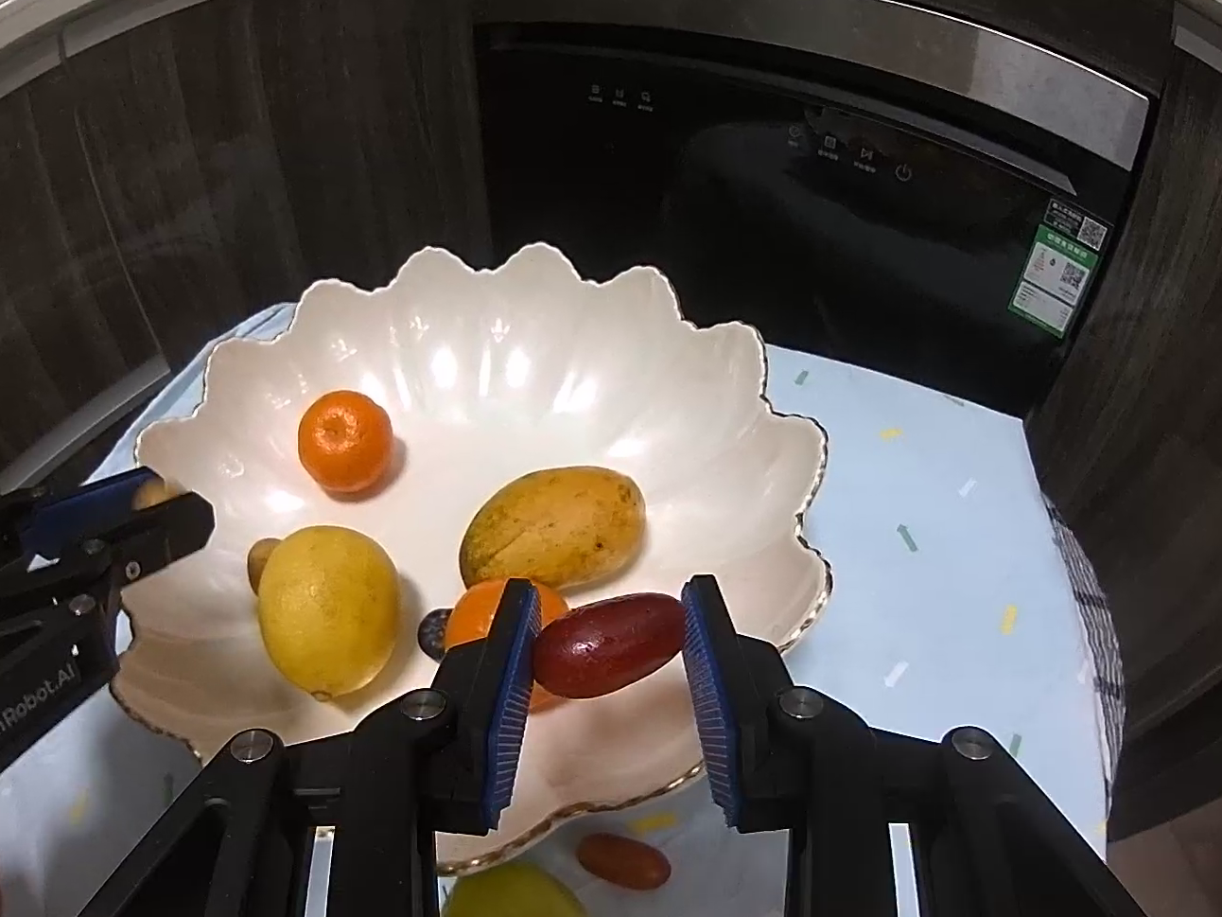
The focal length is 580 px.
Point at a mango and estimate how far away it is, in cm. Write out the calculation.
Position in the image: (554, 528)
Opposite edges: (461, 542), (646, 521)
Size in pixels = √((646 - 461)² + (542 - 521)²) = 186 px
Actual size ≈ 7.0 cm
Depth = focal length · actual size / size in pixels = 580 · 7.0 / 186 = 21.8 cm
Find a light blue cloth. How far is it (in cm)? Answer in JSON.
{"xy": [933, 547], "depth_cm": 24.1}
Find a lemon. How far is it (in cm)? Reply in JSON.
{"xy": [329, 608], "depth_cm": 16.7}
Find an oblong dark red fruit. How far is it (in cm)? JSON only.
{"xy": [611, 646], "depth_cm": 10.3}
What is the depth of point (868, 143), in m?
0.323
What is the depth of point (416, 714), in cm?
7.1
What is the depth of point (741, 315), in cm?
49.2
